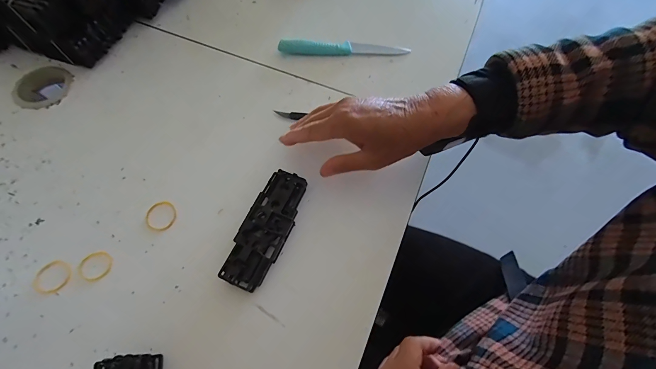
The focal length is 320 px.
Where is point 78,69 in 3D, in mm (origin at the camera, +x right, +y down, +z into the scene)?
(-339, -157, 431)

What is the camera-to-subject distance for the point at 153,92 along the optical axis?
1.360ft

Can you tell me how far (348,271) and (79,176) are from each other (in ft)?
1.104

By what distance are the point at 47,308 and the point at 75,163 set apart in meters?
0.161

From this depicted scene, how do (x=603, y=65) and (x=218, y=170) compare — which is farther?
(x=218, y=170)

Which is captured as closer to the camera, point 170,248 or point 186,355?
point 186,355

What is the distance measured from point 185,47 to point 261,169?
21.2 centimetres

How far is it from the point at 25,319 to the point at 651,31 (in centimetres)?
59.9

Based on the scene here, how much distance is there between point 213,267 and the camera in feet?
1.091

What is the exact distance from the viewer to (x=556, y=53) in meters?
0.270

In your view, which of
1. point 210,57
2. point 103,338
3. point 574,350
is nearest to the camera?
point 574,350

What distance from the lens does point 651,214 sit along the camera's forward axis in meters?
0.259

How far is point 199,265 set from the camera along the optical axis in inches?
12.83

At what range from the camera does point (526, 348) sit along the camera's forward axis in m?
0.275

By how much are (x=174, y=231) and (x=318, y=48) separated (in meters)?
0.303

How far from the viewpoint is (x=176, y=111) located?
1.324ft

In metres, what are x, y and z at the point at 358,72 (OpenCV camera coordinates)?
(0.042, -0.156, 0.441)

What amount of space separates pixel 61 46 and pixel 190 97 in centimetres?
17.3

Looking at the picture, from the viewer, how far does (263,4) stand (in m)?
0.495

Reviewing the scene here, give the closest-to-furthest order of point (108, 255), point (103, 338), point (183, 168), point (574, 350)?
1. point (574, 350)
2. point (103, 338)
3. point (108, 255)
4. point (183, 168)

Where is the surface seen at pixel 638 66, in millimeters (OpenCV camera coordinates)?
(251, -95, 255)

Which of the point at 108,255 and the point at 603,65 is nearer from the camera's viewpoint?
the point at 603,65

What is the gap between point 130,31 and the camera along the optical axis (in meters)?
0.461
